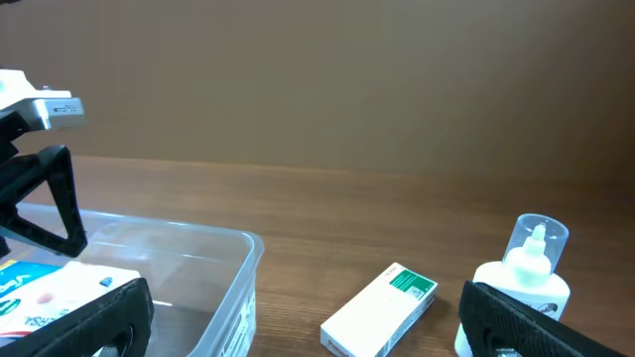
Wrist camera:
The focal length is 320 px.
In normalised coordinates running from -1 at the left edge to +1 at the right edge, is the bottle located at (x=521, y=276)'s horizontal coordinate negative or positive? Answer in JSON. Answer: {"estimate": "positive"}
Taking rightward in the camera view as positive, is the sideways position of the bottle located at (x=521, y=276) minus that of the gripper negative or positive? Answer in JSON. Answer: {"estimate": "positive"}
